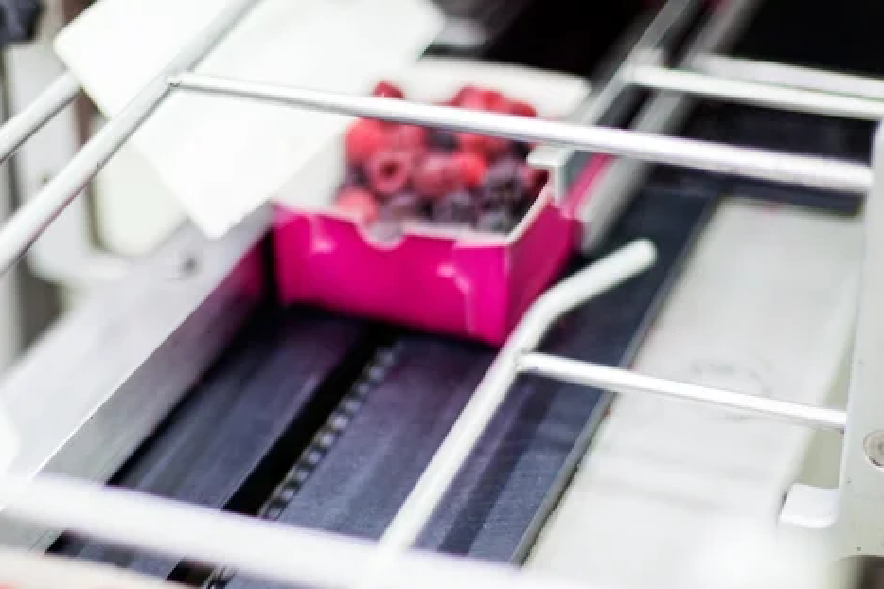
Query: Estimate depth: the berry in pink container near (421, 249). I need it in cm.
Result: The depth is 88.8 cm.
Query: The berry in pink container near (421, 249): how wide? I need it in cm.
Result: I'd put it at 10.8 cm.
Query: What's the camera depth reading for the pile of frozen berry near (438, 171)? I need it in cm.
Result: The depth is 88.8 cm.
